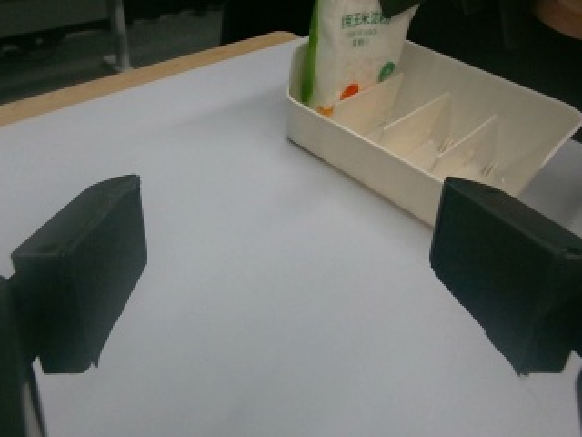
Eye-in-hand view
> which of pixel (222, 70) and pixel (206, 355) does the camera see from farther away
pixel (222, 70)
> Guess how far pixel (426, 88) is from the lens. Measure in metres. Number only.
0.427
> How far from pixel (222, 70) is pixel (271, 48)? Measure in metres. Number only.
0.120
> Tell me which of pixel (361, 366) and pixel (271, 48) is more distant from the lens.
pixel (271, 48)
